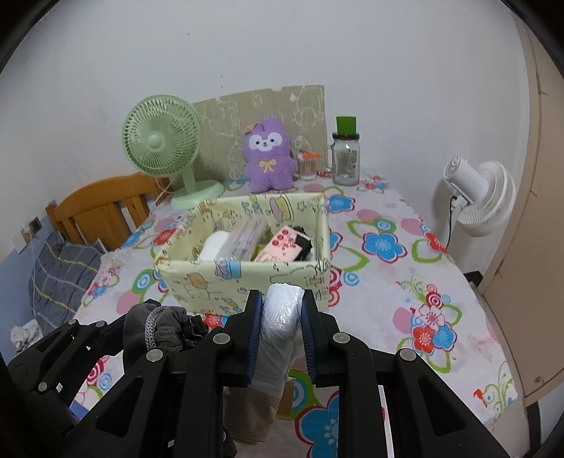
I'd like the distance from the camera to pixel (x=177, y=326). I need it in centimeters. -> ~9.5 centimetres
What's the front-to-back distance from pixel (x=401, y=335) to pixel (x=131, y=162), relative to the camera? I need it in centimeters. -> ~24.4 centimetres
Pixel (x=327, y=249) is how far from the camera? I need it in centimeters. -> ~20.3 centimetres
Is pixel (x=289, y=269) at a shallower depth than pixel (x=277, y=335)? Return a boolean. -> false
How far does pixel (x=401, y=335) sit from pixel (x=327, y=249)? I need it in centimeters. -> ~14.2 centimetres
